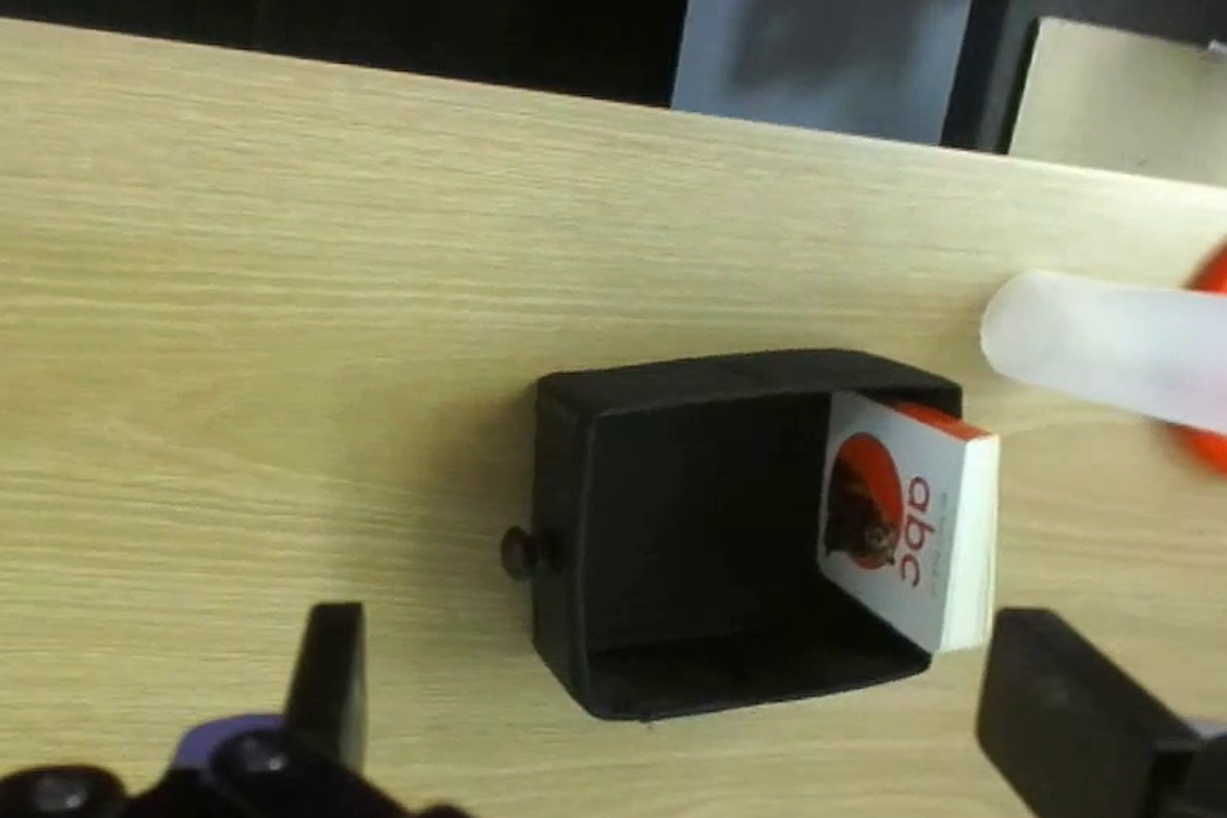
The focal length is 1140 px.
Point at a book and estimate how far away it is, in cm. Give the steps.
Location: (915, 465)
Endpoints: (903, 634), (913, 405)
Size in pixels = √((913 - 903)² + (634 - 405)²) = 229 px
Actual size ≈ 9.7 cm
Depth = focal length · actual size / size in pixels = 1140 · 9.7 / 229 = 48.3 cm
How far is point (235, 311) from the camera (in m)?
0.468
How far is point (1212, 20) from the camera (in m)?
0.757
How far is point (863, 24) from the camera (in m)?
0.932
